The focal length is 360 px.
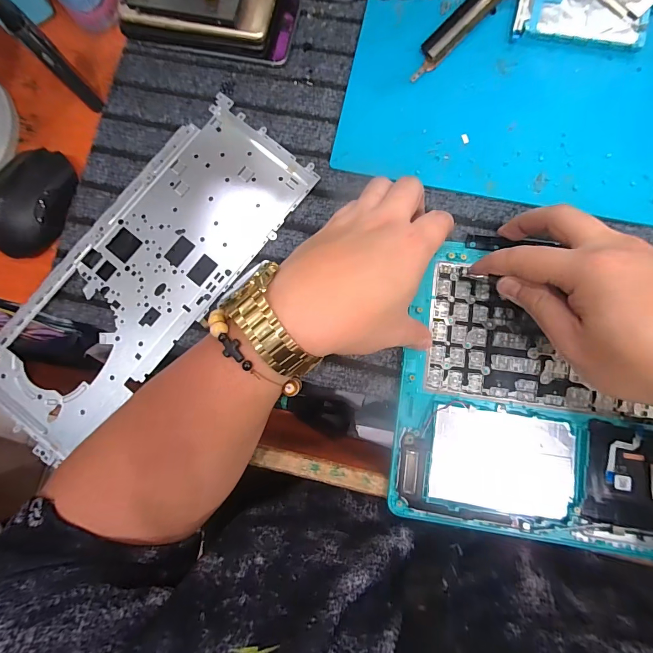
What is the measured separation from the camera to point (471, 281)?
0.30m

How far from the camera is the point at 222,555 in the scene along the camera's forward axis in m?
0.24

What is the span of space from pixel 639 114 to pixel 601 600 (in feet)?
1.33

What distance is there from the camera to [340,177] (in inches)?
12.52

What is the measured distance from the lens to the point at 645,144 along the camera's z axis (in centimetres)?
30.7

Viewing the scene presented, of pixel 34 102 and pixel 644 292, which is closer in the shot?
pixel 644 292

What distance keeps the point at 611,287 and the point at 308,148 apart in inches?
9.99

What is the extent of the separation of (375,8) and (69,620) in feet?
1.67

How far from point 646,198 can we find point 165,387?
0.41 m

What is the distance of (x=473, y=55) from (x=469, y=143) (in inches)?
3.25

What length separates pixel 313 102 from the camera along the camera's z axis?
32.4 cm

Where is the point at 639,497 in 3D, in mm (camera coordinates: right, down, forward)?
(237, 129, 285)

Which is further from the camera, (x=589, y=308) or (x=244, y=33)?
(x=244, y=33)

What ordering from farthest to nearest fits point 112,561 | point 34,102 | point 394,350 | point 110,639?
point 34,102 > point 394,350 > point 112,561 > point 110,639

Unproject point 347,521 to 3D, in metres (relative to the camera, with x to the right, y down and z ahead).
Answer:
(0.017, 0.164, 0.314)

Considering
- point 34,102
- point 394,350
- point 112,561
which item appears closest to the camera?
point 112,561

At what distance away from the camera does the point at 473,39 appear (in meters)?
0.31

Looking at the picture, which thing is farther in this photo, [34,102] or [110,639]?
[34,102]

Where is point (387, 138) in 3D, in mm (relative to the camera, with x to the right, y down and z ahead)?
(56, -172, 318)

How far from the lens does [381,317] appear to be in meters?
0.22

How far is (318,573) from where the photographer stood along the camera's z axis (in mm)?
244

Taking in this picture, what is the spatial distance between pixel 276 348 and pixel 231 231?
0.16 meters

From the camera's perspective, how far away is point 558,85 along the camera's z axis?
313mm
